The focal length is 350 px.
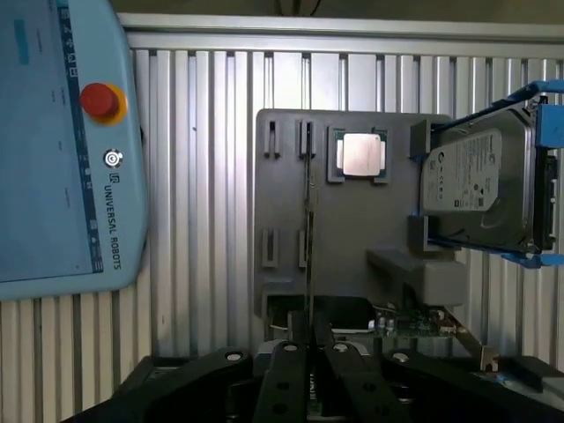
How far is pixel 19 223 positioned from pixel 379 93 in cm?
38.0

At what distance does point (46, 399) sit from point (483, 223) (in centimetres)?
45.1

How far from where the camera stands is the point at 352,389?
8.2 cm

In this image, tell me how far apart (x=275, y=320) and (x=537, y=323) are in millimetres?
303

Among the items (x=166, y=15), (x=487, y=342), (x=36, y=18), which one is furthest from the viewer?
(x=487, y=342)

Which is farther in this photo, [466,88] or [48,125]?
[466,88]

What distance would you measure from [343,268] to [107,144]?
10.13 inches

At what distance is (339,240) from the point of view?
360 mm

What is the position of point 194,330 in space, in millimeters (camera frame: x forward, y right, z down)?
(367, -92, 121)

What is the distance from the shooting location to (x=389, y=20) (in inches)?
14.48

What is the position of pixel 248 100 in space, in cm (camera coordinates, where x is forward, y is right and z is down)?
(36.5, -3.5, -12.1)

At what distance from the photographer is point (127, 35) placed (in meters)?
0.36

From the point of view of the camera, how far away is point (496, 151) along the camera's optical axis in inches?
9.59

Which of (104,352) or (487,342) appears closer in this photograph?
(104,352)

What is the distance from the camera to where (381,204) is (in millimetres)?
361

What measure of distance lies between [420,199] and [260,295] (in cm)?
19.2

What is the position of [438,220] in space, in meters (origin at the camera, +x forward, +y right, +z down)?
(0.322, 0.146, 0.005)

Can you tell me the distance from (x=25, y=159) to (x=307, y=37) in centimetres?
30.6

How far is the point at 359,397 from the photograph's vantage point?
7.9 centimetres

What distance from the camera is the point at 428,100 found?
371 millimetres

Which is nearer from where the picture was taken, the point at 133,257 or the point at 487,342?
the point at 133,257

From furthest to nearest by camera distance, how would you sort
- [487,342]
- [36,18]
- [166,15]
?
[487,342], [166,15], [36,18]

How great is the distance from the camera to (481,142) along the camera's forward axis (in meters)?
0.26
